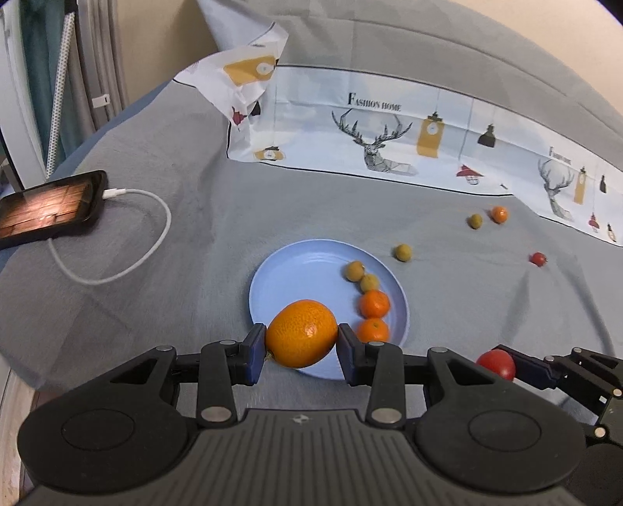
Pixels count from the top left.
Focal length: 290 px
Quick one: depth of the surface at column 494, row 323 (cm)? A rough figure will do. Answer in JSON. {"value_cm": 36}
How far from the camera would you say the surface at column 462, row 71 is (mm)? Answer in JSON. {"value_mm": 490}
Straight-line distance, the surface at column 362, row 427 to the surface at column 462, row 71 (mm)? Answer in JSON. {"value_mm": 735}
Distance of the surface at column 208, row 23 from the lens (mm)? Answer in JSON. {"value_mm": 443}
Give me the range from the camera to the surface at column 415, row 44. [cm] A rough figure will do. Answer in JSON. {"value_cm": 47}
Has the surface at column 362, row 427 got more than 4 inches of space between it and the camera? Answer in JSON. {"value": false}
